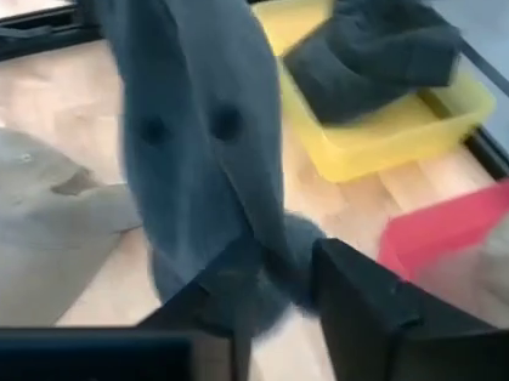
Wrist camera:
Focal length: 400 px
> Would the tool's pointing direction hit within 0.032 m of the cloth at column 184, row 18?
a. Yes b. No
b
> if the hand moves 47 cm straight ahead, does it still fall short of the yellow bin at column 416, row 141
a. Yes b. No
b
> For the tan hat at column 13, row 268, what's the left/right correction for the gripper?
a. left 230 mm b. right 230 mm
a
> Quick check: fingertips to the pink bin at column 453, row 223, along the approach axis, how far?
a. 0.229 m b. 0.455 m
a
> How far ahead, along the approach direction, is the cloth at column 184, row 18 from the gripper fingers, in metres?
0.013 m
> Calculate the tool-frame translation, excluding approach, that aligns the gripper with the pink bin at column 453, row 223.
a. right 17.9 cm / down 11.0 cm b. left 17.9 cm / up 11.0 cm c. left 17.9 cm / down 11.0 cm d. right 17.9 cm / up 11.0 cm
a
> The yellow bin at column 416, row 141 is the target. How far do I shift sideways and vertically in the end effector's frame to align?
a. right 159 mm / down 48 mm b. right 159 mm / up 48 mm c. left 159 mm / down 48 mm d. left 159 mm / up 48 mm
a
